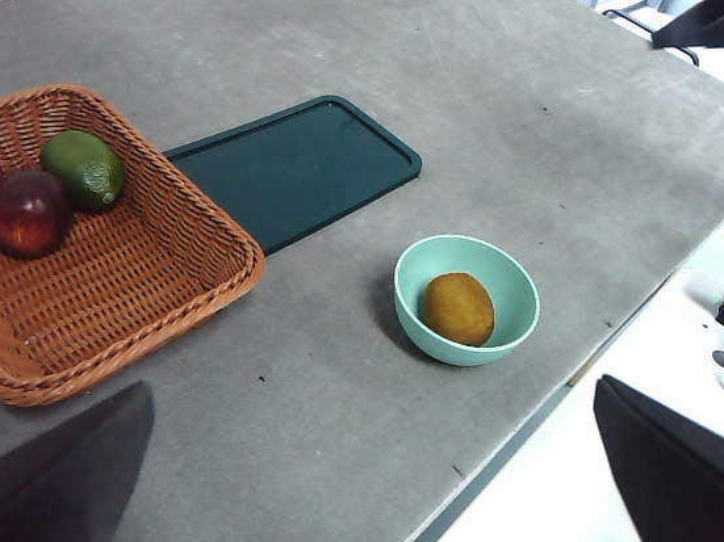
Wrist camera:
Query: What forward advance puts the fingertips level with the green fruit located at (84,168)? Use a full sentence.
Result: In the pointing direction, the distance still to close between the jaws and the green fruit located at (84,168) is 37.1 centimetres.
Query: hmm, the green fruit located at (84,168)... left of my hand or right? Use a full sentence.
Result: The green fruit located at (84,168) is positioned to the gripper's left.
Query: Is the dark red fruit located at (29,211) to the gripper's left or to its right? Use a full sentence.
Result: In the photo, the dark red fruit located at (29,211) is found to the left of the gripper.
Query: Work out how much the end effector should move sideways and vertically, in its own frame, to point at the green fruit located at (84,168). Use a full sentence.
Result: Aligning the claw with the green fruit located at (84,168) in the gripper's frame takes 23.7 centimetres left and 3.5 centimetres down.
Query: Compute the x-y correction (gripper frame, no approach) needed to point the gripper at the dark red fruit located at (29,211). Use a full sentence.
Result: The alignment correction needed for the dark red fruit located at (29,211) in gripper coordinates is 25.7 centimetres left and 5.6 centimetres down.
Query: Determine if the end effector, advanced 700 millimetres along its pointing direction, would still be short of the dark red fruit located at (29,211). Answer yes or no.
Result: No
